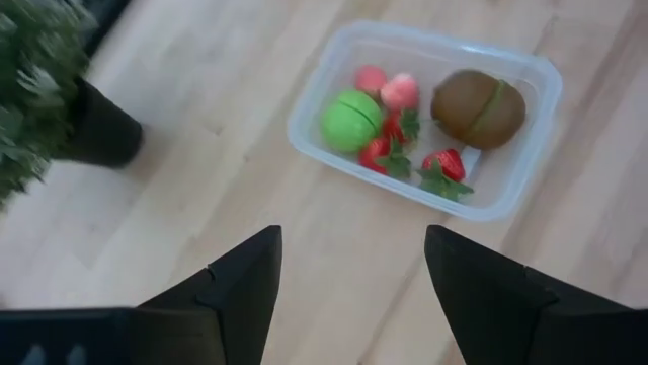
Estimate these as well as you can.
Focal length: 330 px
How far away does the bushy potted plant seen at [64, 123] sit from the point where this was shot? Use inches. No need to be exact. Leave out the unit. 11
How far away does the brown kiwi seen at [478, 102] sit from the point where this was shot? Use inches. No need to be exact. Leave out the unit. 9
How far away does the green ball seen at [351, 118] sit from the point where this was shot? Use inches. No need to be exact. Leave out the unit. 10
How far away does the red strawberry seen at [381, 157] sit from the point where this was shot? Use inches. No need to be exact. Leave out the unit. 10
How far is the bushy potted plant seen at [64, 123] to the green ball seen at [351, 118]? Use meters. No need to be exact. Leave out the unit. 0.24
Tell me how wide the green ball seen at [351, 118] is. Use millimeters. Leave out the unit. 51
